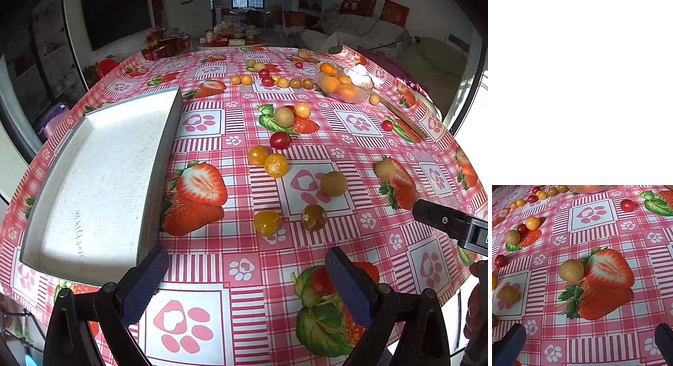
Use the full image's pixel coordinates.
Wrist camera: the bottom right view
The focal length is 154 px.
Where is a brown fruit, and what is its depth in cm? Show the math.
Pixel: (571, 270)
Endpoints: (560, 265), (583, 275)
Size in pixels = sqrt((583 - 560)**2 + (275 - 265)**2) = 25 px
Real size ~ 2.6 cm
Distance from the camera = focal length * real size / size in pixels = 154 * 2.6 / 25 = 16.0 cm
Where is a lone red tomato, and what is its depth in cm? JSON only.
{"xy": [627, 205], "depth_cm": 19.2}
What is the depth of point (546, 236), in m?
0.23
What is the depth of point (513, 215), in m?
0.31
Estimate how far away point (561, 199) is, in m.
0.28
